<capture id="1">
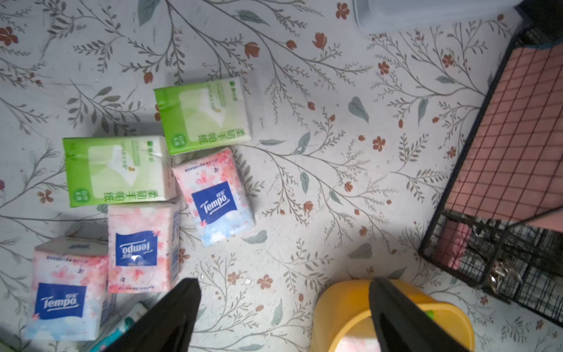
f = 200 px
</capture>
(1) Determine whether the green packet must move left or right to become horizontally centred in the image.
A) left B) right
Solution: B
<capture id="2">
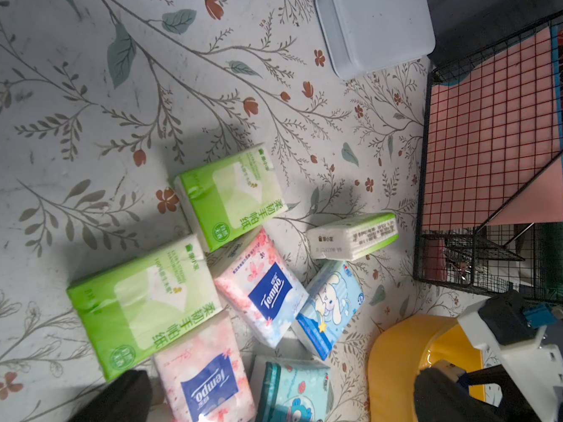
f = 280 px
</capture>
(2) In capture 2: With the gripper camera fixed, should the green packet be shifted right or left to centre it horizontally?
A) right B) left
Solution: A
